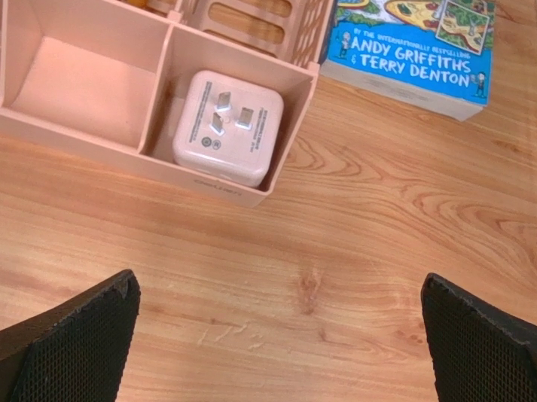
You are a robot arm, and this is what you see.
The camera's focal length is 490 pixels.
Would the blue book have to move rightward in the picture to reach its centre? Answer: no
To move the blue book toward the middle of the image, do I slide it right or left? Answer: left
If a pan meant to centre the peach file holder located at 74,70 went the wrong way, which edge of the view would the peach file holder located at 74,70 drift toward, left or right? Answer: left
